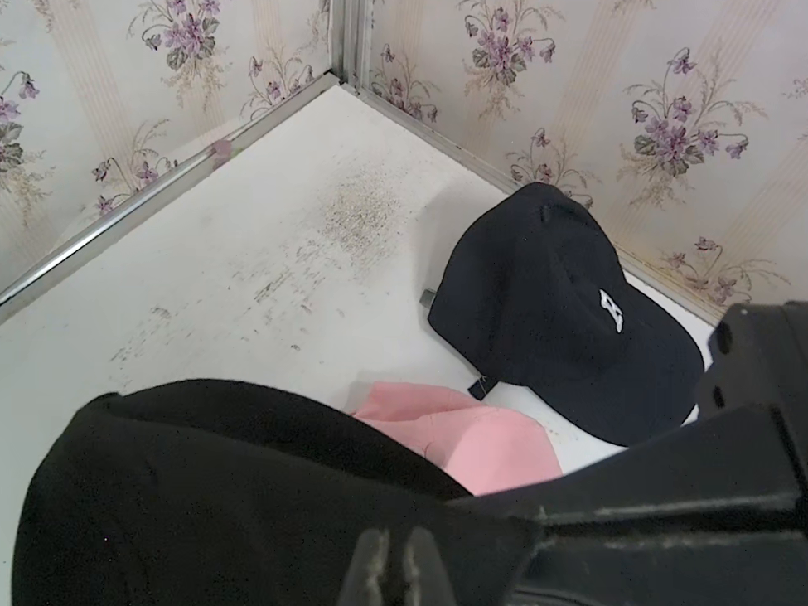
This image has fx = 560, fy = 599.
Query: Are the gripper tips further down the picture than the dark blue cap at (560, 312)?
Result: Yes.
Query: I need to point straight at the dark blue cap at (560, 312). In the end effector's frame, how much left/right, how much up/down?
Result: To line the gripper up with the dark blue cap at (560, 312) in its own frame, it should move 13.7 cm to the right and 17.4 cm down.
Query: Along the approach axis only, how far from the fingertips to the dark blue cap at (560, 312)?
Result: The dark blue cap at (560, 312) is 33.4 cm ahead.
